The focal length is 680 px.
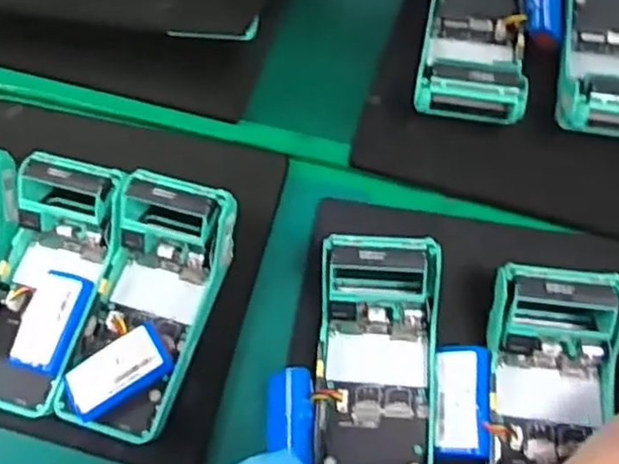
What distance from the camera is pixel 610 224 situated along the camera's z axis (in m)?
0.507

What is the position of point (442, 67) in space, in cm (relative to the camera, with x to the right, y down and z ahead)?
(9.3, -11.6, 46.5)

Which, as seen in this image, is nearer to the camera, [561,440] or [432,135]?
[561,440]

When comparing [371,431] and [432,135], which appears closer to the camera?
[371,431]

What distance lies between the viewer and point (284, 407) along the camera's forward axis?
0.440 meters

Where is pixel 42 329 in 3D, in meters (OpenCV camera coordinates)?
(-0.176, 0.063, 0.456)

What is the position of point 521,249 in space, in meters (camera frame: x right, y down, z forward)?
(0.157, 0.012, 0.501)

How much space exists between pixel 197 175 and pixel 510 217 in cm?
24.5

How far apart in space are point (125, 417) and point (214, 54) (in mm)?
305

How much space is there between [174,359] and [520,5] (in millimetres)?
385

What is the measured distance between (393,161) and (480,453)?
0.713 ft

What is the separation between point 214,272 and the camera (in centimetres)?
48.0

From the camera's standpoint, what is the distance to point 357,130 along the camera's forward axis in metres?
0.528

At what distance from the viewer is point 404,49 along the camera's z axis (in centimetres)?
54.5

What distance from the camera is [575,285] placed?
41.2cm

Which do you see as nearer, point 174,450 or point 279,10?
point 174,450

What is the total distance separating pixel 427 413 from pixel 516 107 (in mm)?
215

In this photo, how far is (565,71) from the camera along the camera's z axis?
0.518 metres

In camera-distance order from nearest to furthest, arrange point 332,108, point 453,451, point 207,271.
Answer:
point 453,451 → point 207,271 → point 332,108

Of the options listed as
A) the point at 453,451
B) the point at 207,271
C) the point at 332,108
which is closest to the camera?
the point at 453,451

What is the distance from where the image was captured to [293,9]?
0.578 m

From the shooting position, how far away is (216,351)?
0.488 metres

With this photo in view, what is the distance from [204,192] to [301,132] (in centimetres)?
11.3
